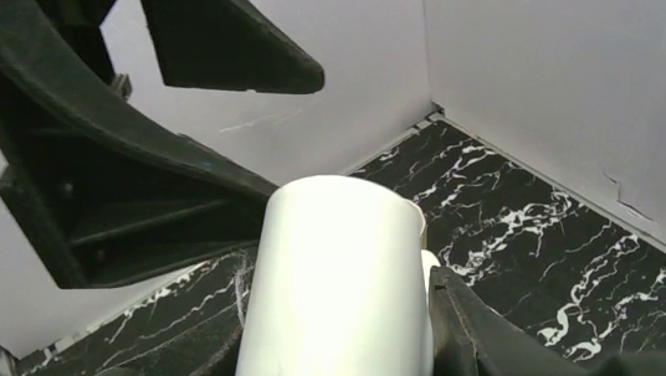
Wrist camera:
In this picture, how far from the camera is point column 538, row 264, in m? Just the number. 0.666
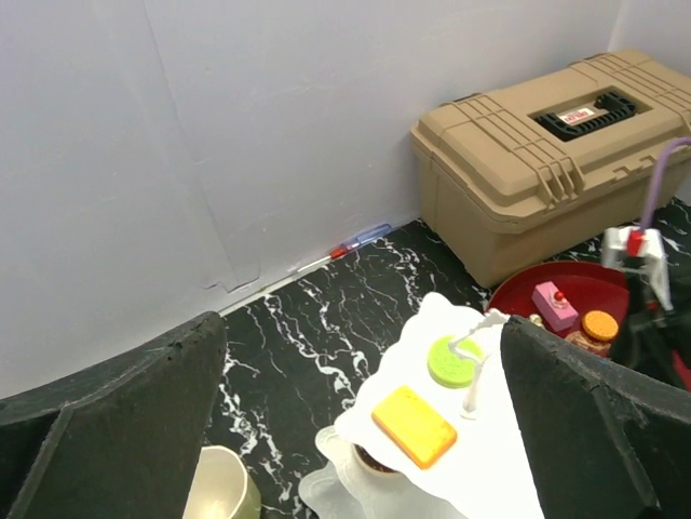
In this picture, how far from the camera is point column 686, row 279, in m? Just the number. 0.420
